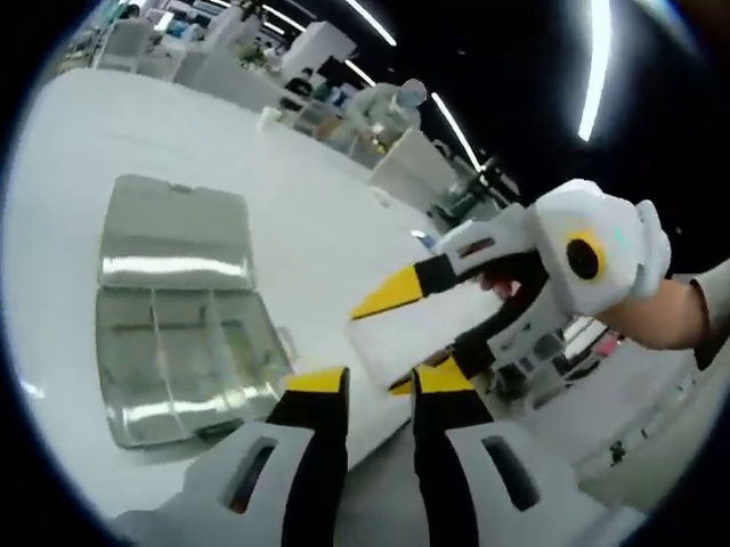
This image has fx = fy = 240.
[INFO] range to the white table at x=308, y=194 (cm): 58.4
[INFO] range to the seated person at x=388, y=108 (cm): 127.6
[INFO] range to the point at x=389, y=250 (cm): 68.5
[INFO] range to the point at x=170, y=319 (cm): 15.7
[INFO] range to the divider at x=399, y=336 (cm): 41.0
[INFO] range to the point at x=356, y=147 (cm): 137.7
